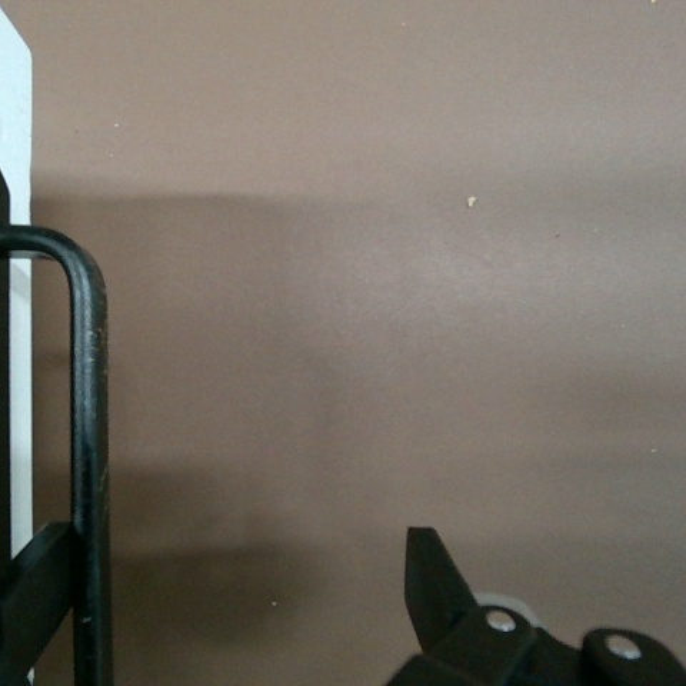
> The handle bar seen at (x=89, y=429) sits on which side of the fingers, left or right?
Left.
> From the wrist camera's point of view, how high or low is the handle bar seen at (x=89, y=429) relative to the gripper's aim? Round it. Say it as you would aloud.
Up four centimetres.
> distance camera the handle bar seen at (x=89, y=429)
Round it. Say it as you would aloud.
Fourteen centimetres.
